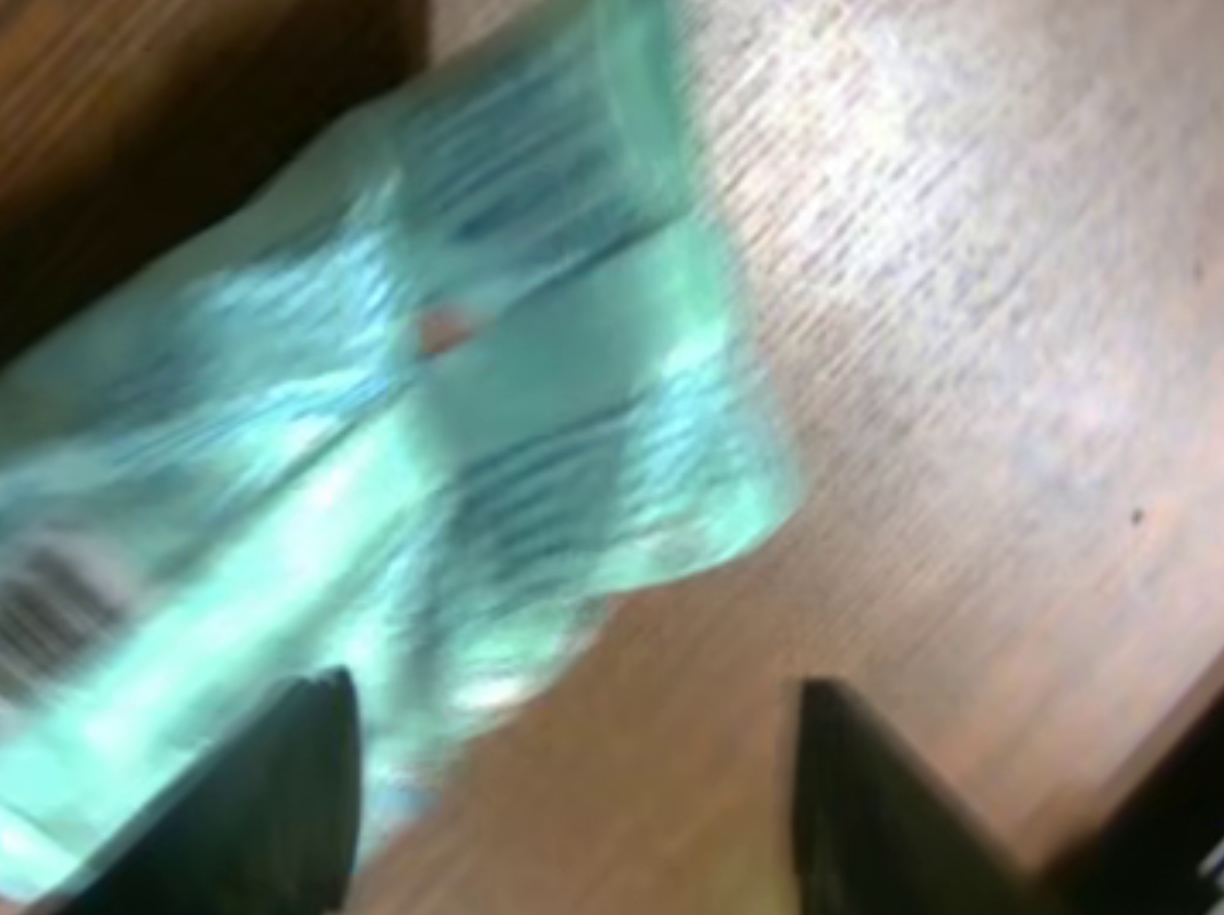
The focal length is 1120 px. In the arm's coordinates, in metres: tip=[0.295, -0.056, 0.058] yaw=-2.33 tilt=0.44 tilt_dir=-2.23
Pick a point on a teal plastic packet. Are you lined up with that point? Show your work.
Teal plastic packet: pixel (396, 430)
Going straight down, the gripper lands at: (399, 522)
Error right in the image ≈ 0.001 m
Error up in the image ≈ 0.011 m
Image right, in the arm's axes = (cos(yaw), sin(yaw)) = (cos(-2.33), sin(-2.33)) = (-0.688, -0.725)
Image up, in the arm's axes = (-sin(yaw), cos(yaw)) = (0.725, -0.688)
Move = error right × image right + error up × image up = 0.001 × (-0.688, -0.725) + 0.011 × (0.725, -0.688) = (0.007, -0.008) m
Target = tip + move = (0.295, -0.056) + (0.007, -0.008) = (0.302, -0.064) m
Length of the move = √(0.007² + (-0.008)²) = 0.011 m
Lined up (within 0.02 m)? 0.011 < 0.02, so yes
